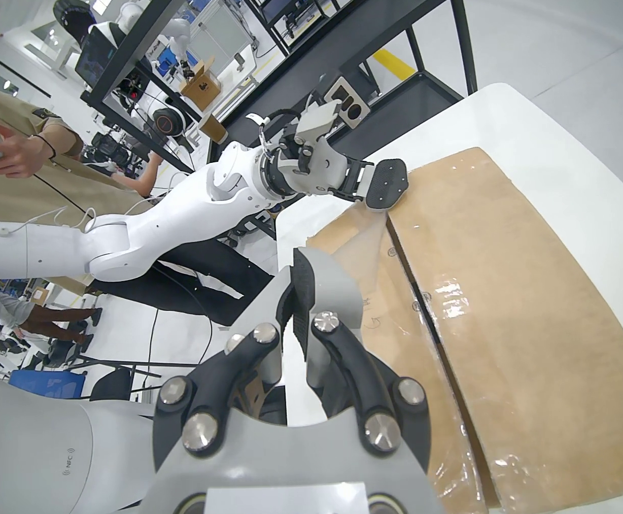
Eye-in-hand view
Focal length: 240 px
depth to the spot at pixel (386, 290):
0.259 m.
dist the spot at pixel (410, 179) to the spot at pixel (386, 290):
0.141 m.
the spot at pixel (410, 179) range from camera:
0.297 m.
